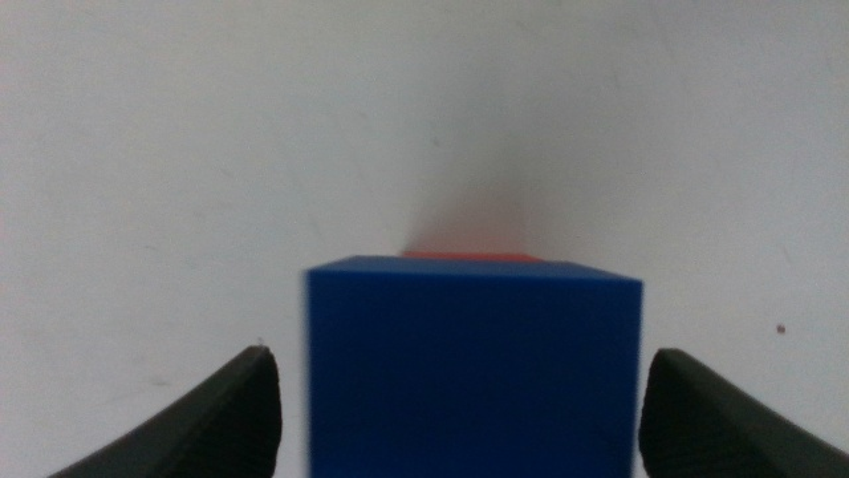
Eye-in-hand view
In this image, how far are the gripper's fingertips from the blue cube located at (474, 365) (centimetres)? ~0.9cm
